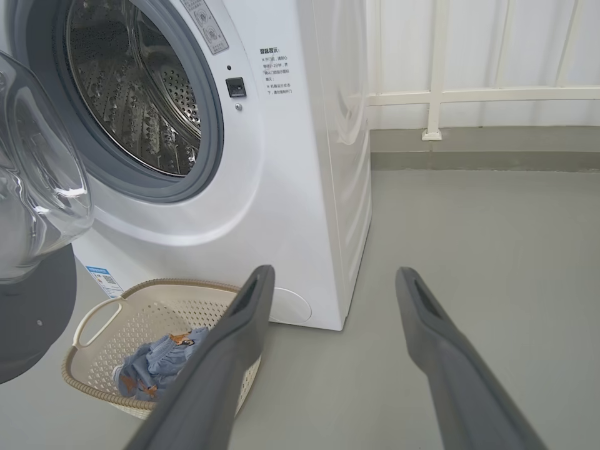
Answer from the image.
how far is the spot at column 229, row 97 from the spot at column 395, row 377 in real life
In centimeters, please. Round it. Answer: About 49 cm
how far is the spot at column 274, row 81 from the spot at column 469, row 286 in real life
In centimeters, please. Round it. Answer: About 55 cm
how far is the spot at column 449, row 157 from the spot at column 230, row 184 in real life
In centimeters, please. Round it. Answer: About 82 cm
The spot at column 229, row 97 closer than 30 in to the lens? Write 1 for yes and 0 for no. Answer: 1
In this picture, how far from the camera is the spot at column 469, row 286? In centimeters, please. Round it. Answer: About 62 cm
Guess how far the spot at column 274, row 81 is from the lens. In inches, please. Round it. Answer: About 13 in
